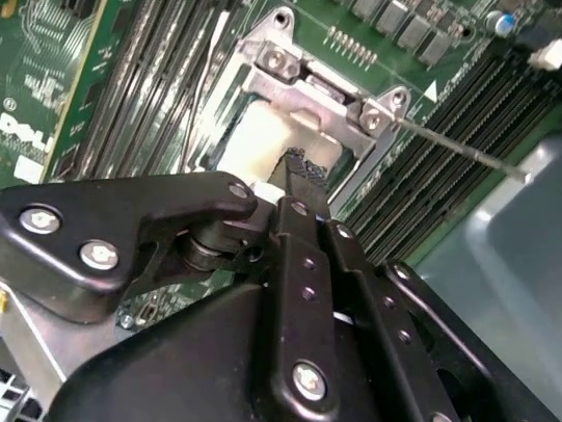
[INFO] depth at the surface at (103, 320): 71 mm
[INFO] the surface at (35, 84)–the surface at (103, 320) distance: 138 mm
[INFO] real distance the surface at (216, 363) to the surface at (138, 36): 133 mm
